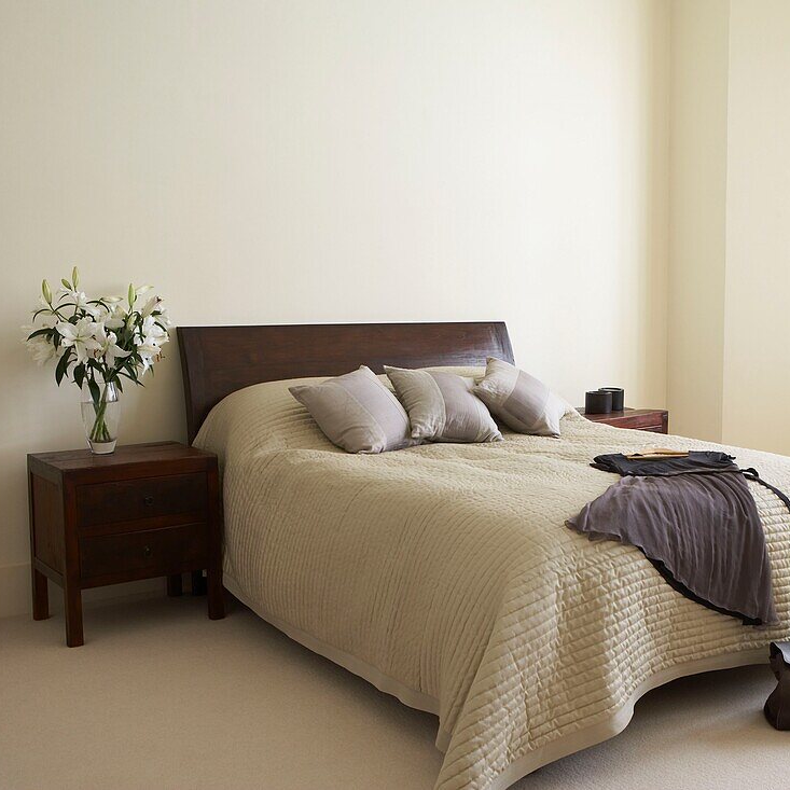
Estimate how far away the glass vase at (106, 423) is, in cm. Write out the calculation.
Endpoints: (112, 383), (112, 453)
Real size: about 23.8 cm
Size in pixels = 453 - 383 = 70 px
Focal length: about 1000 px
Distance from the camera = focal length * real size / size in pixels = 1000 * 23.8 / 70 = 340.0 cm
